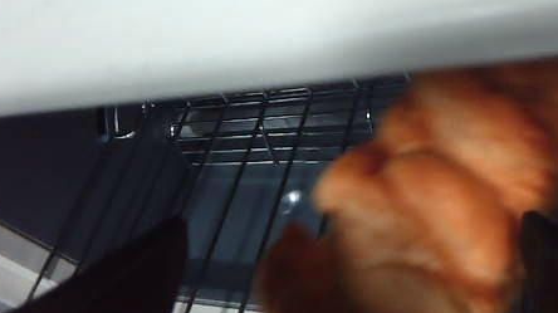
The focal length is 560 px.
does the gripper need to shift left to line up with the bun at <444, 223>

Nope.

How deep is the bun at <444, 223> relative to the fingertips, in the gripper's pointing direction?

6mm.

